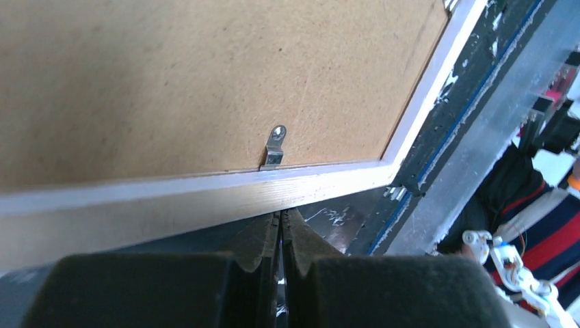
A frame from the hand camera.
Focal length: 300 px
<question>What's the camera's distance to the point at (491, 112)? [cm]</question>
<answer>38.3 cm</answer>
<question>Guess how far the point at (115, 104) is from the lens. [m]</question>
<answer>0.076 m</answer>
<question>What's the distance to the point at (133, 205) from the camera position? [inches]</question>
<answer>3.6 in</answer>
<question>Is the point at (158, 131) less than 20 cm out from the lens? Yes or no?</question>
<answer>Yes</answer>
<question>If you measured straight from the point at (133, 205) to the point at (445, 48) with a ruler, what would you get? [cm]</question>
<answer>20.0 cm</answer>
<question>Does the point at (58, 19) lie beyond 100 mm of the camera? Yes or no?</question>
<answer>No</answer>
